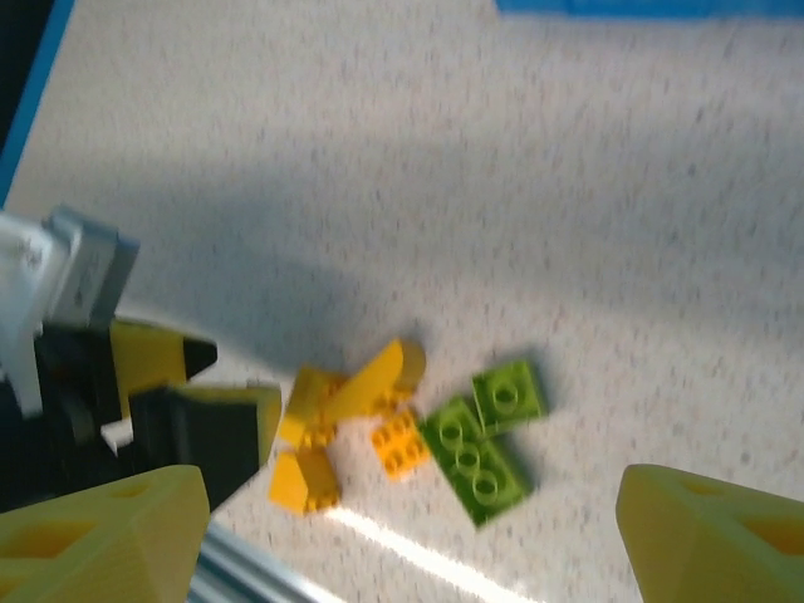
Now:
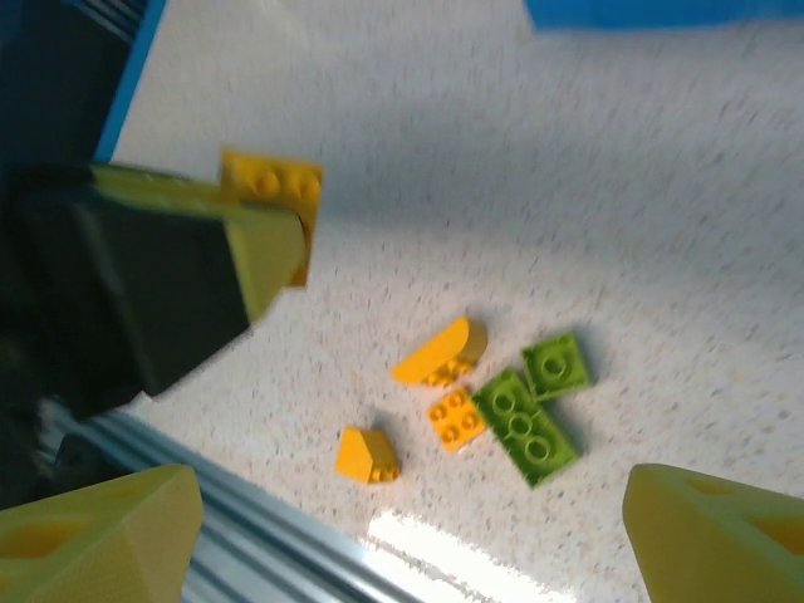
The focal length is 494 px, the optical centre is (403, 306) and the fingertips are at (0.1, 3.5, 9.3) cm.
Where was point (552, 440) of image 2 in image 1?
[501, 475]
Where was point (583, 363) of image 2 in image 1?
[537, 391]
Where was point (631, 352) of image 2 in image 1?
[589, 380]
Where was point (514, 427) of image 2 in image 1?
[461, 459]
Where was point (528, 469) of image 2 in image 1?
[474, 507]
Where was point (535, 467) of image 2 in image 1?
[482, 506]
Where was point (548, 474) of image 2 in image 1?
[495, 512]
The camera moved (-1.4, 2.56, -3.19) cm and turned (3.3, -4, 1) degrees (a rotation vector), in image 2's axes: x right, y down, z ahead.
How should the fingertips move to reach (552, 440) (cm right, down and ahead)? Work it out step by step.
Same point in image 1: (501, 475)
Lens distortion: small
With the camera's turn undone = (501, 475) rotated by (-3.3, 4, -1) degrees = (543, 509)
Parallax in y = 509 - 440 = 69 px
Pixels from centre = 509 - 306 = 203 px
Depth = (focal length * move down - pixels from centre * move ahead) / parallax = (494 * 2.56 - 203 * (-3.19)) / 69 = (1264.64 - (-647.57)) / 69 = 1912.21 / 69 = 27.7 cm
Right of the camera = (x - centre x) * depth / focal length = (552 - 403) * 27.7 / 494 = 8.4 cm
Down from the camera = (y - centre y) * depth / focal length = (440 - 306) * 27.7 / 494 = 7.5 cm
Offset = (right, down, depth) - fingertips = (8.4, 7.5, 27.7) - (0.1, 3.5, 9.3) = (8.3, 4.0, 18.4) cm
Between the fingers? no
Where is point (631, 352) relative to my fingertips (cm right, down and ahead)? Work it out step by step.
Same point in image 1: (589, 380)
Lens distortion: small
With the camera's turn undone = (589, 380) rotated by (-3.3, 4, -1) degrees = (633, 408)
Parallax in y = 408 - 352 = 56 px
Pixels from centre = 408 - 306 = 102 px
Depth = (focal length * move down - pixels from centre * move ahead) / parallax = (494 * 2.56 - 102 * (-3.19)) / 56 = (1264.64 - (-325.38)) / 56 = 1590.02 / 56 = 28.4 cm
Right of the camera = (x - centre x) * depth / focal length = (631 - 403) * 28.4 / 494 = 13.1 cm
Down from the camera = (y - centre y) * depth / focal length = (352 - 306) * 28.4 / 494 = 2.6 cm
Offset = (right, down, depth) - fingertips = (13.1, 2.6, 28.4) - (0.1, 3.5, 9.3) = (13.0, -0.9, 19.1) cm
Between the fingers? no
